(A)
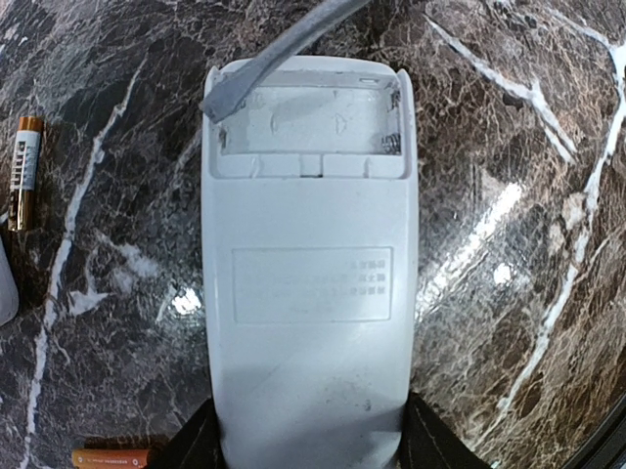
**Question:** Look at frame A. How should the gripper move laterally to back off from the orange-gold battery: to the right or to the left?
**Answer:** Right.

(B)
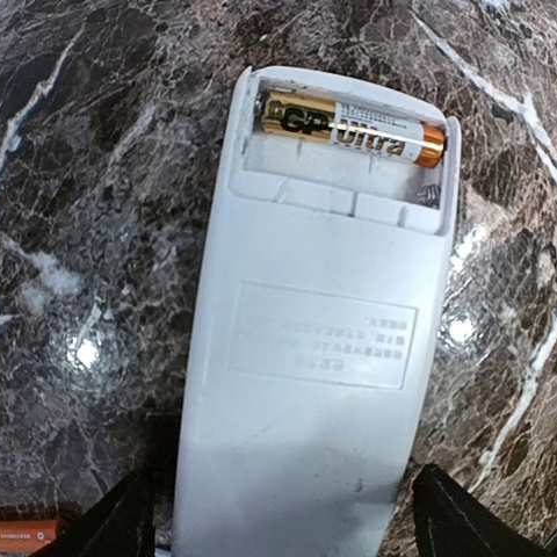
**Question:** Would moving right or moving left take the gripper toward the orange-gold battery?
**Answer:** Right.

